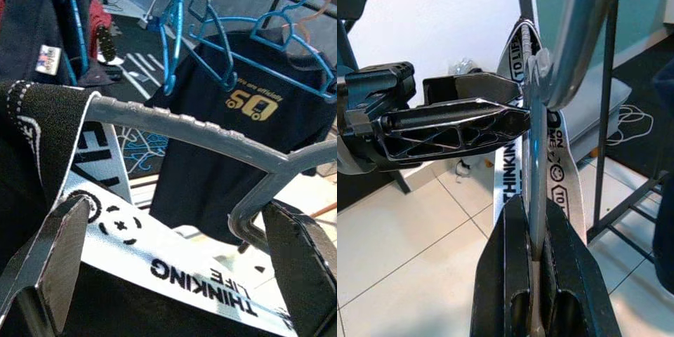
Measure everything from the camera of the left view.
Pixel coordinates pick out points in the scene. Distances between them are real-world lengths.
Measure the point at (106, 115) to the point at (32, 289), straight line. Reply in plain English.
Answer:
I get 63 mm.
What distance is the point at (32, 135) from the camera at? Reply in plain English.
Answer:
It's roughly 107 mm from the lens.
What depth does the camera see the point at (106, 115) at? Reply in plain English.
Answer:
That's 105 mm.
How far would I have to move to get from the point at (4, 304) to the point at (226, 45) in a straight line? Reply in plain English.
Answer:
The distance is about 425 mm.
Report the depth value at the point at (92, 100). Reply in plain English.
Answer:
About 103 mm from the camera.
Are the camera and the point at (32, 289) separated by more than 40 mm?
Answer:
Yep
